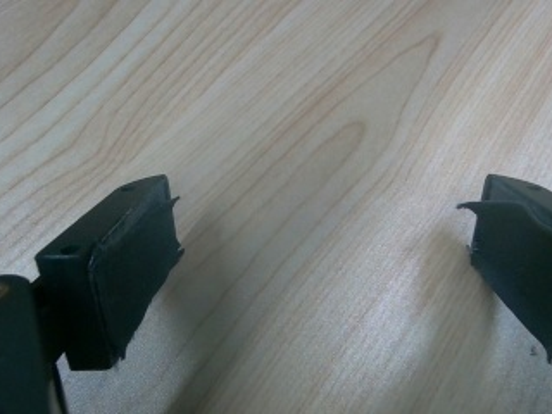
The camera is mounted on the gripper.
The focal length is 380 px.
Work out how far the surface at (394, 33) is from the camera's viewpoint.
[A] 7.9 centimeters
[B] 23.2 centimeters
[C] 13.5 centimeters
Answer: [C] 13.5 centimeters
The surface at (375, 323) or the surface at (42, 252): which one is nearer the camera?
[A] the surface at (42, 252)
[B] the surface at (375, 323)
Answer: [A] the surface at (42, 252)
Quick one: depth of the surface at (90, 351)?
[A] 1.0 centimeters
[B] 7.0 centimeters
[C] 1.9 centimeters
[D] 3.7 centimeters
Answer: [B] 7.0 centimeters
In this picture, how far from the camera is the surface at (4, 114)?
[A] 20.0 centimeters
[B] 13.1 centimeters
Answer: [B] 13.1 centimeters
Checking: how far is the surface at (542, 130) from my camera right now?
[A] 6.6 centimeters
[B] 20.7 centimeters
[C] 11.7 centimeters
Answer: [C] 11.7 centimeters
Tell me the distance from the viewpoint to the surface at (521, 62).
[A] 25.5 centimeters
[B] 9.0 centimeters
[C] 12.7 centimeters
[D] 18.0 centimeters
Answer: [C] 12.7 centimeters
